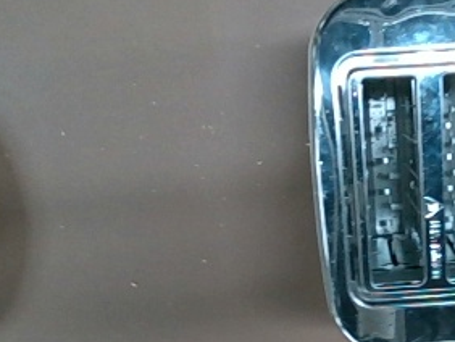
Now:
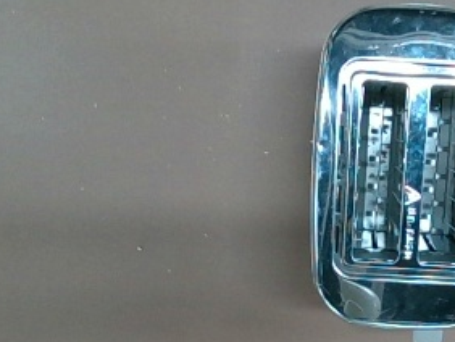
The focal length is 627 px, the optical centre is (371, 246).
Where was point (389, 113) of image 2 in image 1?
[392, 106]
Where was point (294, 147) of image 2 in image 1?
[289, 152]
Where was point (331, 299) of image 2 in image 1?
[352, 332]
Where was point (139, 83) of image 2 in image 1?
[107, 101]
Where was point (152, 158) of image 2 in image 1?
[134, 184]
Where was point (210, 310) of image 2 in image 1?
[220, 341]
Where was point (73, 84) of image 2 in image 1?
[34, 112]
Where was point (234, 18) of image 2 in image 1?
[204, 15]
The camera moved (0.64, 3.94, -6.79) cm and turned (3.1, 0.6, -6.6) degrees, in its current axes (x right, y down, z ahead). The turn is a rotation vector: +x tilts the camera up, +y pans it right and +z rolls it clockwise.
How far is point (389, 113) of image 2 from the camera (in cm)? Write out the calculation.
Same point in image 1: (392, 106)
Lens distortion: small
With the camera's turn undone = (392, 106) rotated by (-3.1, -0.6, 6.6) degrees = (399, 144)
Disparity in y = 144 − 113 = 31 px
Pixels from centre = 144 − 246 = -102 px
Depth = (focal length × move down − pixels from centre × move ahead) / disparity = (627 × 3.94 − (-102) × (-6.79)) / 31 = (2470.38 − 692.58) / 31 = 1777.8 / 31 = 57.3 cm
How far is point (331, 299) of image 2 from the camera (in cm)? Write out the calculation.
Same point in image 1: (352, 332)
Lens distortion: small
With the camera's turn undone = (352, 332) rotated by (-3.1, -0.6, 6.6) degrees = (333, 364)
Disparity in y = 364 − 299 = 65 px
Pixels from centre = 364 − 246 = 118 px
Depth = (focal length × move down − pixels from centre × move ahead) / disparity = (627 × 3.94 − 118 × (-6.79)) / 65 = (2470.38 − (-801.22)) / 65 = 3271.6 / 65 = 50.3 cm
